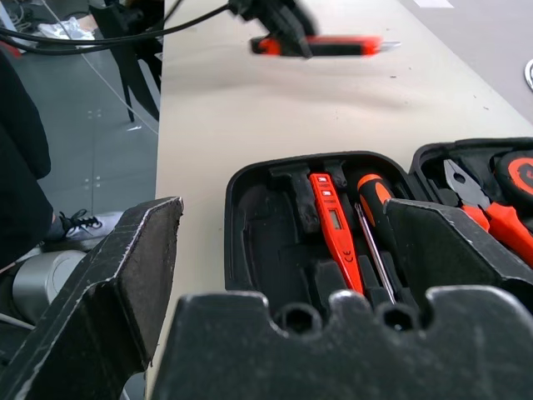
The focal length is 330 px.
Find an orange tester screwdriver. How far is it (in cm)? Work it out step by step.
Pixel: (334, 222)
Edge pixels: (325, 238), (349, 230)
Apparent span = √((349 - 325)² + (238 - 230)²) = 25 px
True span ≈ 1.8 cm
Distance = focal length · true span / apparent span = 330 · 1.8 / 25 = 23.8 cm
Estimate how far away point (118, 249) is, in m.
0.063
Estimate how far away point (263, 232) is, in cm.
24.4
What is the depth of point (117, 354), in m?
0.062
